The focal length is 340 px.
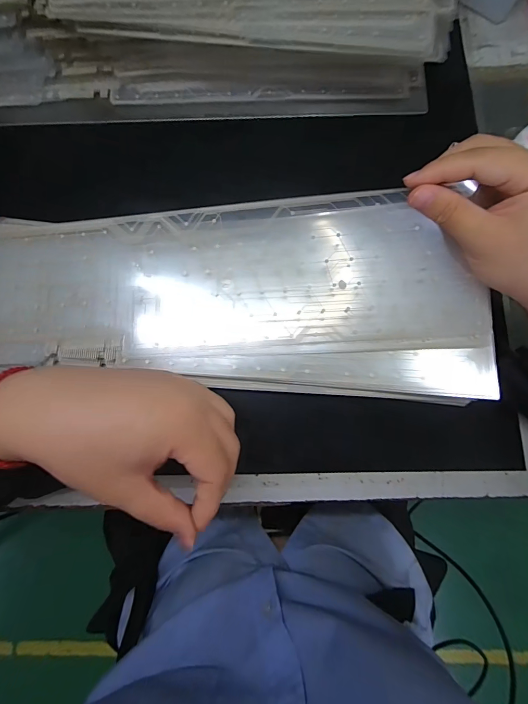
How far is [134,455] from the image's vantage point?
18.3 centimetres

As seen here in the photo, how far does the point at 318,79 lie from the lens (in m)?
0.278

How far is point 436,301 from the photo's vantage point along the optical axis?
0.844 feet

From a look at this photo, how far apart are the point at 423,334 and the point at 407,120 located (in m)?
0.450

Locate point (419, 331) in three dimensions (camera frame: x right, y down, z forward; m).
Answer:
(0.122, -0.019, 0.265)

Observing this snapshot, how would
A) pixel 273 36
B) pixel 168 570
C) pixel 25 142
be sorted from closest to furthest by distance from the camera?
1. pixel 273 36
2. pixel 25 142
3. pixel 168 570

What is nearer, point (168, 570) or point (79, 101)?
point (79, 101)

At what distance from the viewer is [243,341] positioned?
26.7 cm

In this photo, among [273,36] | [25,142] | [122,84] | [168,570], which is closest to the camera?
[273,36]

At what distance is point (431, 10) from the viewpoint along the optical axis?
0.214m

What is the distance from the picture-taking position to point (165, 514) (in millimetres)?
208

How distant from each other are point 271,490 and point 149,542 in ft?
0.894

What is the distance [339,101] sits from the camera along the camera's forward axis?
294 mm

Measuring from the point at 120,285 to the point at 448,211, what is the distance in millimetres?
246

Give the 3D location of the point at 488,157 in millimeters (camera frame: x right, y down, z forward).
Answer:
(135, -118, 190)

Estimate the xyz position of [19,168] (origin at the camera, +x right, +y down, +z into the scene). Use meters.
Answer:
(-0.265, -0.200, 0.348)

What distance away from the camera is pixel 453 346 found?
258 millimetres

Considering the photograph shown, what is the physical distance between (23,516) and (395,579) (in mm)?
1166

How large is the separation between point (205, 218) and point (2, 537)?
52.18 inches

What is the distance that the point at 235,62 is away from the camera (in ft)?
0.883

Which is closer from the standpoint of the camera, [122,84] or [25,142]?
[122,84]

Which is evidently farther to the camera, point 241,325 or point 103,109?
point 103,109

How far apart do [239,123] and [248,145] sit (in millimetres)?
37
